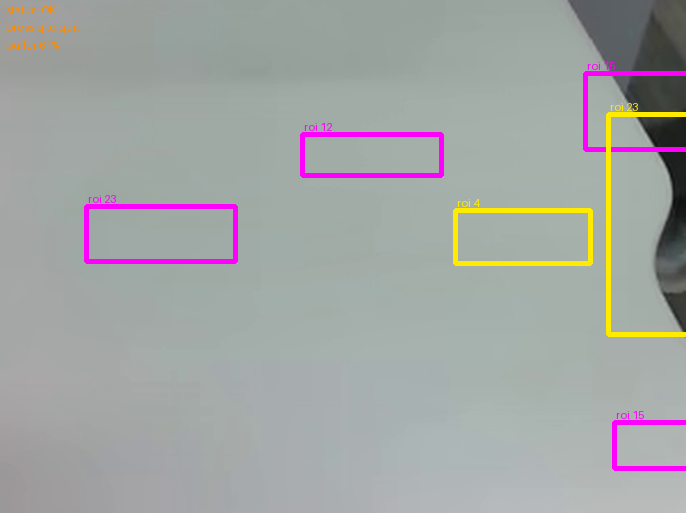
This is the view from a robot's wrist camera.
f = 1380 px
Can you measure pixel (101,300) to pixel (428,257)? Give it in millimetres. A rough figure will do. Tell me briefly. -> The distance is about 96 millimetres.
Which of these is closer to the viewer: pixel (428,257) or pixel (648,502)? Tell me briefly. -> That would be pixel (648,502).
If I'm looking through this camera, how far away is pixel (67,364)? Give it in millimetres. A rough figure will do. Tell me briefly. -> About 354 millimetres from the camera.
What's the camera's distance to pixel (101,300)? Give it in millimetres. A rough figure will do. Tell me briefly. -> About 373 millimetres.
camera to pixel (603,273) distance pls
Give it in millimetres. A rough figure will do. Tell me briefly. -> It's about 409 millimetres away.
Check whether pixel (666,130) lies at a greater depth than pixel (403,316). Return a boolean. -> true
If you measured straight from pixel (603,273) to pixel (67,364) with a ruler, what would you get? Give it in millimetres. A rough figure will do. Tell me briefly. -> Estimated: 158 millimetres.
